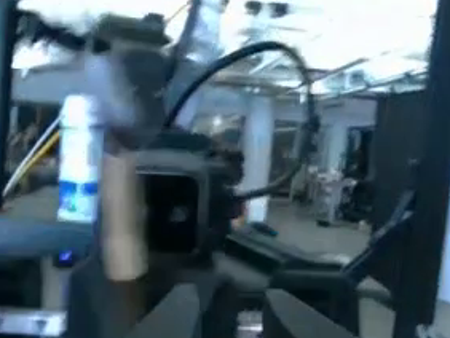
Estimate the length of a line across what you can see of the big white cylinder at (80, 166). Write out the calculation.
Real span ≈ 21.4 cm
Edges: (78, 222), (83, 96)
Span in pixels = √((83 - 78)² + (222 - 96)²) = 126 px
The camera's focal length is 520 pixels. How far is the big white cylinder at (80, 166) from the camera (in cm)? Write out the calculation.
Depth = focal length × real span / span in pixels = 520 × 21.4 / 126 = 88.3 cm
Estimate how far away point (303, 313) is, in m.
0.091
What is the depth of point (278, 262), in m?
0.958
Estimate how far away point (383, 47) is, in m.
4.593
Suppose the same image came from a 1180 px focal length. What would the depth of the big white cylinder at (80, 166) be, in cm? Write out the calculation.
Depth = focal length × real span / span in pixels = 1180 × 21.4 / 126 = 200.4 cm
